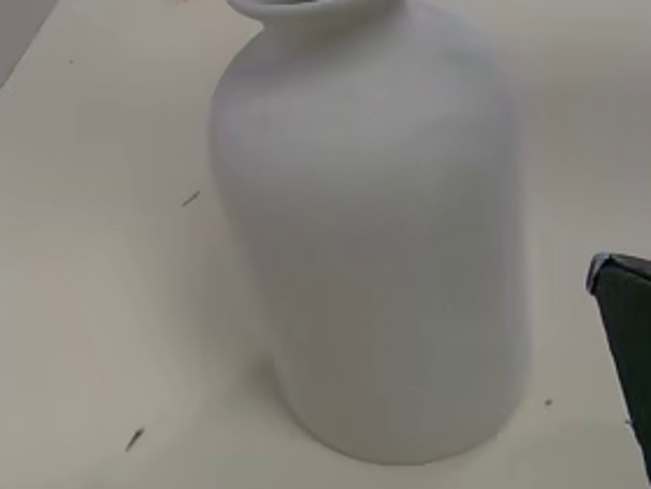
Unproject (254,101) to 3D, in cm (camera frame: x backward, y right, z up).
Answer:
(-20.5, -1.6, 3.2)

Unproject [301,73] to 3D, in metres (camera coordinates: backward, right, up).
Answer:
(-0.200, -0.006, 0.037)

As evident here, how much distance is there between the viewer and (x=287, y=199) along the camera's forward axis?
0.207 metres

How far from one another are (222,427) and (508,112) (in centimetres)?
13.1

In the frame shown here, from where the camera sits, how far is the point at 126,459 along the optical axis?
28.4 cm

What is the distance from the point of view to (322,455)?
0.896 feet

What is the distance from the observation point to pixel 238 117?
0.686 feet

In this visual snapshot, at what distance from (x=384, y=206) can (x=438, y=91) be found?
0.028 metres

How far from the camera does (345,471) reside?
268mm

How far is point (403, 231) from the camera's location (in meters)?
0.211

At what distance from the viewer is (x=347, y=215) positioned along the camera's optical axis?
206 mm

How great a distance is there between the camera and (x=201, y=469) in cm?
27.7

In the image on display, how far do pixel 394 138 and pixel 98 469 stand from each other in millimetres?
149

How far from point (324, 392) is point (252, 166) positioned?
0.074 meters

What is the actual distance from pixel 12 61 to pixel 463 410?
35.5 cm

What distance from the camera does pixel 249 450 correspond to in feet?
0.915

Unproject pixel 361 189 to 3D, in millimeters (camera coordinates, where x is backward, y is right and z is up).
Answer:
(-204, 7, 12)
